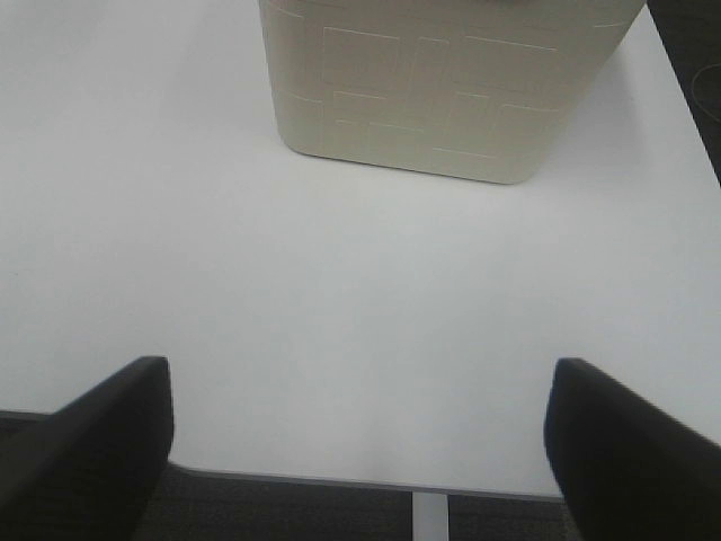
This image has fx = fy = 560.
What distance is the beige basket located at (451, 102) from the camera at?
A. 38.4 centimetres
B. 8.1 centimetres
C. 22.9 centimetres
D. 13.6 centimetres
A
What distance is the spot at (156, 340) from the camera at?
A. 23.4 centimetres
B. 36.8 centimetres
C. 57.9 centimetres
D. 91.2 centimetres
B
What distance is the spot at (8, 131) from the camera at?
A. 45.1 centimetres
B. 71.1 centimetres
A
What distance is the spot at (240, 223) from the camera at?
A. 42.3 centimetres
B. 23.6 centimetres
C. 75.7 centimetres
A
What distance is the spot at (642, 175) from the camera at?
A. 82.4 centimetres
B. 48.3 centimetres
B
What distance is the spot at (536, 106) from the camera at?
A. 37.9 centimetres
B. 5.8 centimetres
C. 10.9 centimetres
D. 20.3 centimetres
A
